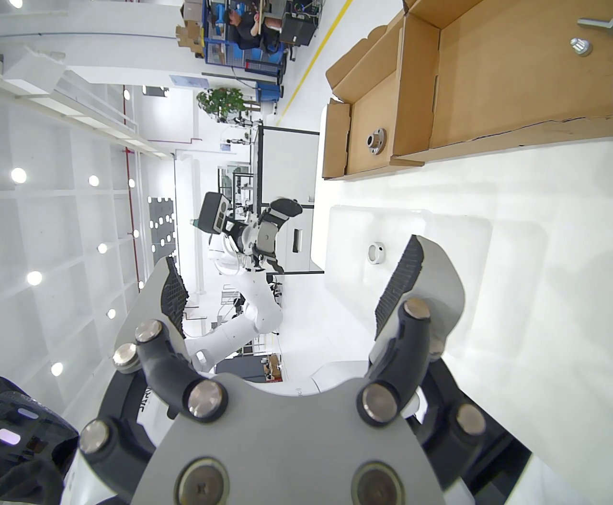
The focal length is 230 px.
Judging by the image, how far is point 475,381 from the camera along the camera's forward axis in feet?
0.940

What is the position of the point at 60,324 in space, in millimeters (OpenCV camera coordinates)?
(-3938, 1340, 3714)

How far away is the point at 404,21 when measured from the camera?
12.30 inches

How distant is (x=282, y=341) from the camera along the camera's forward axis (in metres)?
4.832

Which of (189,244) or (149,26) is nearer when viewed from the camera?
(149,26)

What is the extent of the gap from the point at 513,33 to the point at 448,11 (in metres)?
0.111

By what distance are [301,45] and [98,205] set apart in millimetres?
4866

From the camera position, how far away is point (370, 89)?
0.530 metres

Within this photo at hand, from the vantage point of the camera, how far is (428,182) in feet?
1.202

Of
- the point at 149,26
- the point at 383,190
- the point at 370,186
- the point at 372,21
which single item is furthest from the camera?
the point at 149,26

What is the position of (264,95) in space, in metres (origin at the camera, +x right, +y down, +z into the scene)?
(-0.562, -2.892, 4.339)

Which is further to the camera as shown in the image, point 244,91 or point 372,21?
point 244,91

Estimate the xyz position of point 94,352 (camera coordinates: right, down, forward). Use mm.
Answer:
(-3995, 2156, 4480)

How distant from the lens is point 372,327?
21.26 inches

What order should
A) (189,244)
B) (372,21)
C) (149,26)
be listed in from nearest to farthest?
(372,21) → (149,26) → (189,244)

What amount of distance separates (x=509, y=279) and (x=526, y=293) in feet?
0.072

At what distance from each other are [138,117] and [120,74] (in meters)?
1.938

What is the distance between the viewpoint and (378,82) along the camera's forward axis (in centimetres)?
49.3

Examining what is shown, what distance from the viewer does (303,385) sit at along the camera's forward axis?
459 millimetres

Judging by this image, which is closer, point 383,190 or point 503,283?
point 503,283

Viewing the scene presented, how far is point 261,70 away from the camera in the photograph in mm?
4033

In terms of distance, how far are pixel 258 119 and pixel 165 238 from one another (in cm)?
382.0

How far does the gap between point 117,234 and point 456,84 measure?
651.0cm
